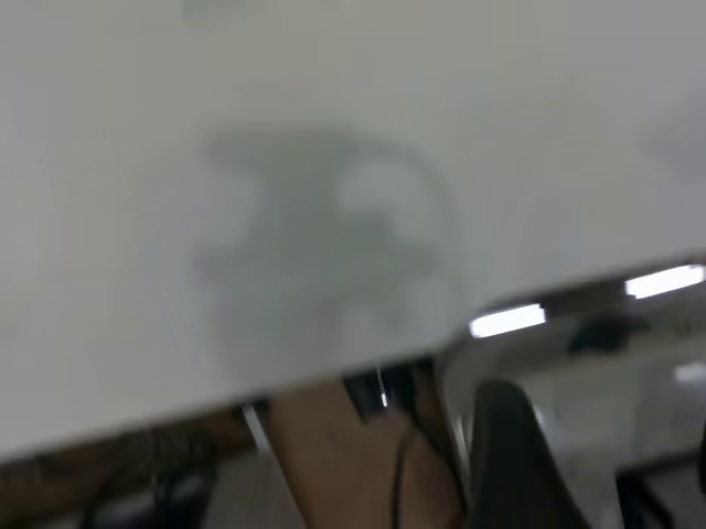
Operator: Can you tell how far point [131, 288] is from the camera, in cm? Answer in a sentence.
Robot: Point [131, 288] sits 47 cm from the camera.
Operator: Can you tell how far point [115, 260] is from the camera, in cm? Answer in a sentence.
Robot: Point [115, 260] sits 46 cm from the camera.
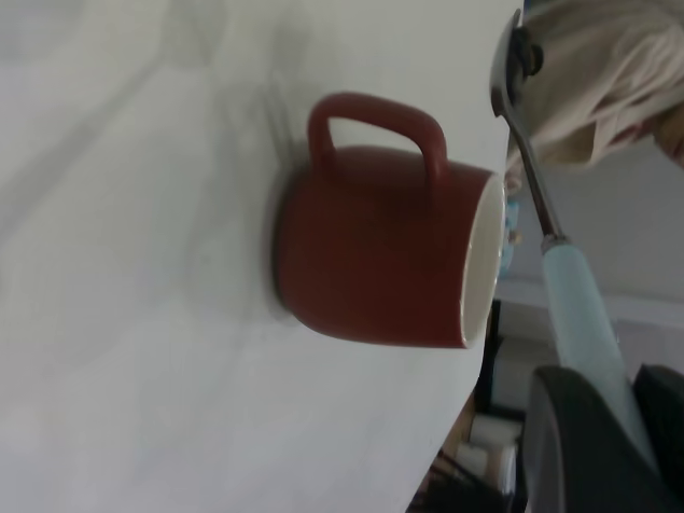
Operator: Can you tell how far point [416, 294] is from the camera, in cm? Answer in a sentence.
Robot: Point [416, 294] sits 27 cm from the camera.
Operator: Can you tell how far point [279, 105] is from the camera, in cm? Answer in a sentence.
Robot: Point [279, 105] sits 29 cm from the camera.
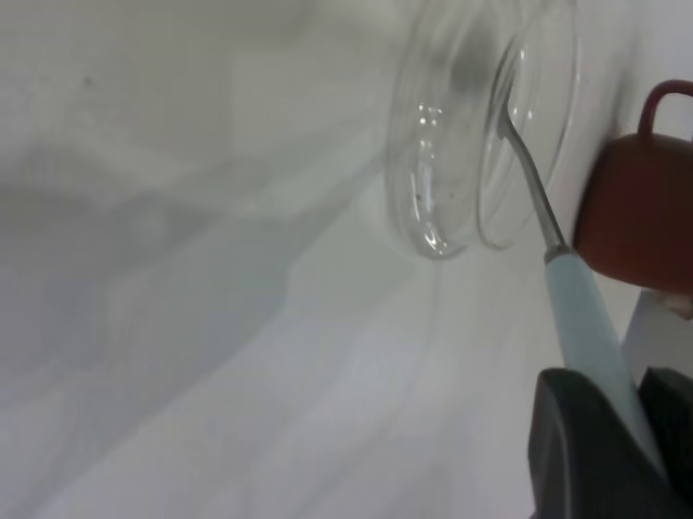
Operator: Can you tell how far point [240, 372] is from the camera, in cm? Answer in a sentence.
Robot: Point [240, 372] sits 15 cm from the camera.
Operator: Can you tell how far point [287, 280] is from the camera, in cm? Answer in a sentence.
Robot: Point [287, 280] sits 16 cm from the camera.
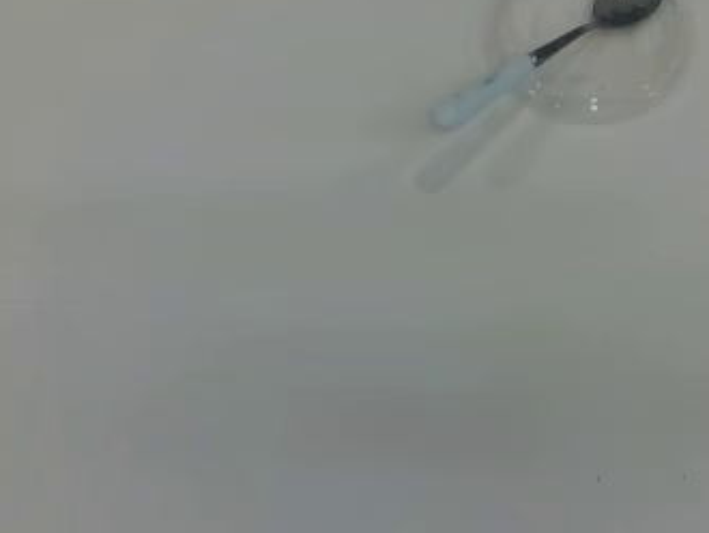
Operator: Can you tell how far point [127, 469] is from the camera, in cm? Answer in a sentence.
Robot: Point [127, 469] sits 49 cm from the camera.
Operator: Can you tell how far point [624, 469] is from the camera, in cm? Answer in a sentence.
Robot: Point [624, 469] sits 48 cm from the camera.
